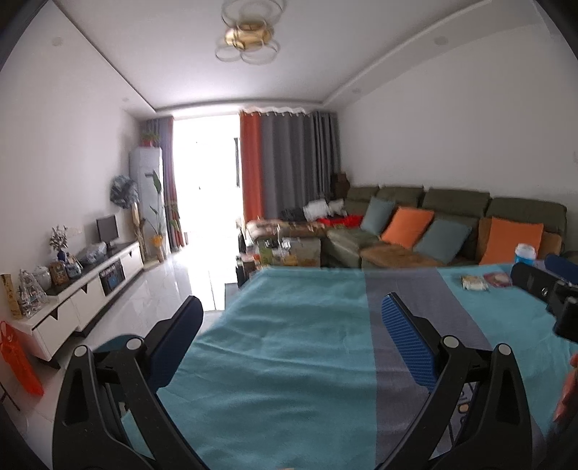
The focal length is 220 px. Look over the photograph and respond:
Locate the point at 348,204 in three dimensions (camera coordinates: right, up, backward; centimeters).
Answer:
(71.6, 36.2, -287.3)

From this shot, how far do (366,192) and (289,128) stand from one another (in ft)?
5.771

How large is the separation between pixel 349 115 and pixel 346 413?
145.62 inches

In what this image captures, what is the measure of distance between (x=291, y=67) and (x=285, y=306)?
103.97 inches

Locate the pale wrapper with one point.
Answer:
(474,283)

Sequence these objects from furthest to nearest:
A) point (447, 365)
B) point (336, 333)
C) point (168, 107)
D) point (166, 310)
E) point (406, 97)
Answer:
point (168, 107)
point (406, 97)
point (166, 310)
point (336, 333)
point (447, 365)

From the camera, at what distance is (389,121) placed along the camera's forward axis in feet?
7.412

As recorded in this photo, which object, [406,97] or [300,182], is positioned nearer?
[406,97]

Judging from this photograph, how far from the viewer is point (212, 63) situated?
5.686 feet

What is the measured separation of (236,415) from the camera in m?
0.132

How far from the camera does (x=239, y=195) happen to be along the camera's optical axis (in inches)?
139.84

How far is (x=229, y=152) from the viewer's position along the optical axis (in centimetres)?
341.0

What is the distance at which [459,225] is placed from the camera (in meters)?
1.230

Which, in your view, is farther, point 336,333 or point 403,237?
point 403,237

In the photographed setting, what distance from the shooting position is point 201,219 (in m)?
3.508

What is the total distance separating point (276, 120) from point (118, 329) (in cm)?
352.0

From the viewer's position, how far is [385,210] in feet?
6.603

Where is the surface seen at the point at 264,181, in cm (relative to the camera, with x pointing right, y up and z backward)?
(-47.7, 80.7, -345.2)
